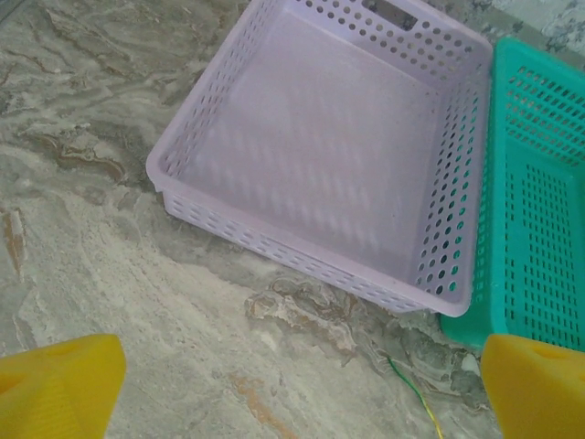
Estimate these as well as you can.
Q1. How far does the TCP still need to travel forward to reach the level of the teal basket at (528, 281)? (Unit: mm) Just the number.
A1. 266

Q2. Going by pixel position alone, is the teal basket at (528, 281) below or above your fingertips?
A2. above

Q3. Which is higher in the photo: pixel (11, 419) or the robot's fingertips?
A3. the robot's fingertips

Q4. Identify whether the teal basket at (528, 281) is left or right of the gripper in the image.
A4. right

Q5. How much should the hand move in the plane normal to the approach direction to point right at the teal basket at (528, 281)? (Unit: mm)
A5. 257 right; 163 down

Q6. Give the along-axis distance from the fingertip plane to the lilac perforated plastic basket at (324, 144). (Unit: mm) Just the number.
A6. 314

